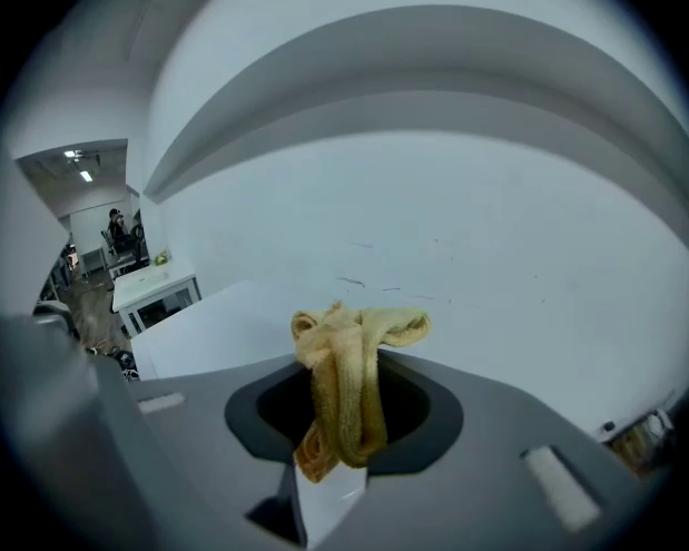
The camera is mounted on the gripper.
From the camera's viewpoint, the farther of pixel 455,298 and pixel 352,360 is pixel 455,298.
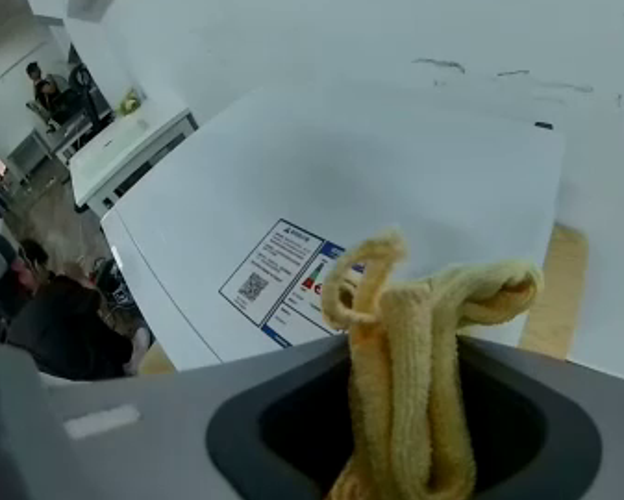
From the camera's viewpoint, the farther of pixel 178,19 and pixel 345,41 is pixel 178,19.
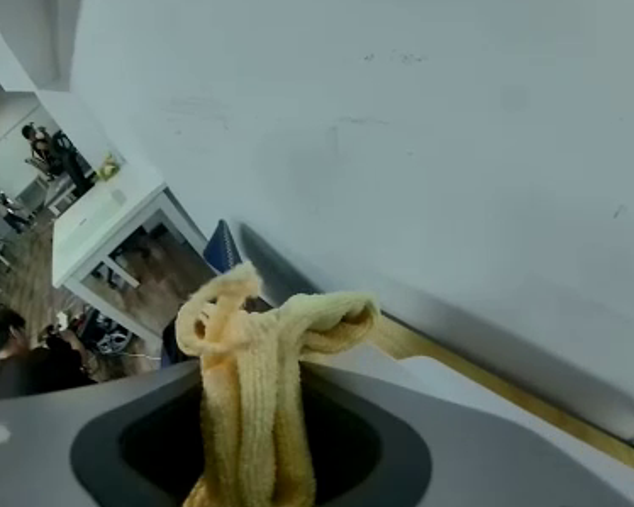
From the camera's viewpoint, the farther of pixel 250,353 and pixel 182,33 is pixel 182,33.
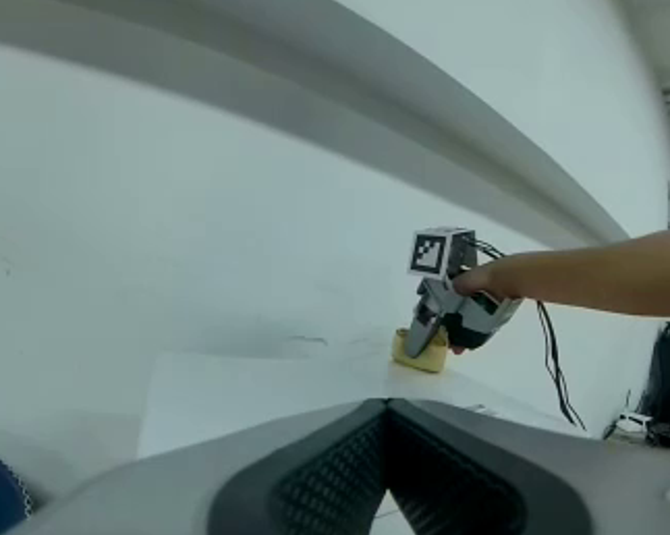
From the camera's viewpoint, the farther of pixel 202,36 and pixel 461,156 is pixel 461,156.
